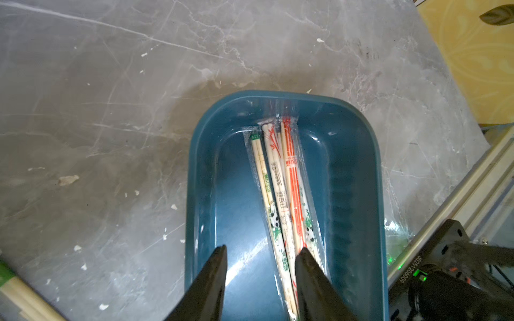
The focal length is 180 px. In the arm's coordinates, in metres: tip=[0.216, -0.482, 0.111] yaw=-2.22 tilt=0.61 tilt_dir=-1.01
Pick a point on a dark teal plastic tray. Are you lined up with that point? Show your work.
Dark teal plastic tray: at (225, 207)
Where the gripper would land if it went straight down: (235, 216)
Error right in the picture ≈ -0.010 m
Error up in the picture ≈ 0.009 m
Picture right, in the arm's axes = (cos(yaw), sin(yaw)) = (cos(-2.22), sin(-2.22)) = (-0.605, -0.797)
Picture up, in the arm's axes = (-sin(yaw), cos(yaw)) = (0.797, -0.605)
Move = error right × picture right + error up × picture up = -0.010 × (-0.605, -0.797) + 0.009 × (0.797, -0.605) = (0.013, 0.003) m
New position = tip + move = (0.216, -0.482) + (0.013, 0.003) = (0.229, -0.479) m
Distance to move = √(0.013² + 0.003²) = 0.013 m
Lined up (within 0.02 m)? 0.013 < 0.02, so yes
